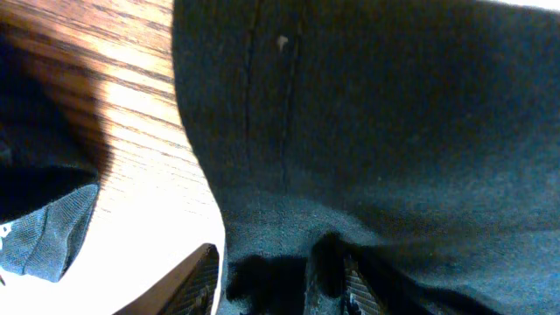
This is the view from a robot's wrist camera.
What's the camera depth reading for the black cloth at column 49, row 180?
Answer: ~7.7 cm
Side of the black cloth at column 49, row 180 with respect to the end effector: left or right?
Answer: left
